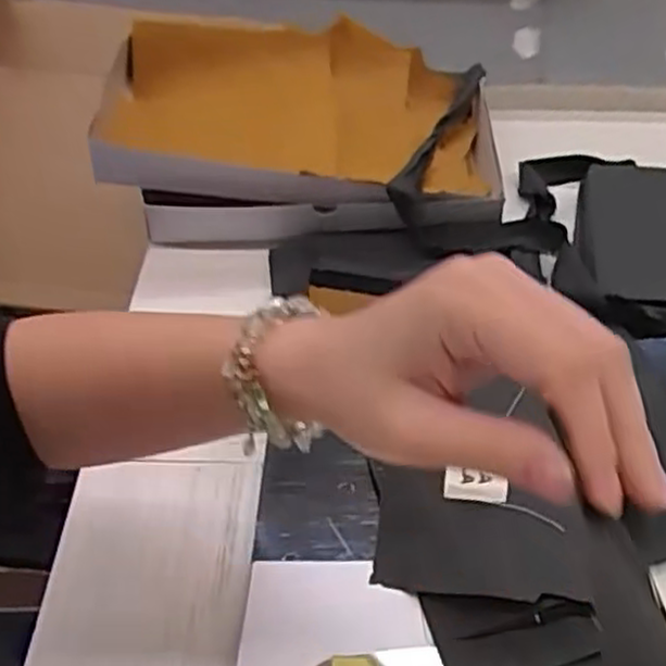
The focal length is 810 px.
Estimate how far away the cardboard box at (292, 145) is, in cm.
66.1
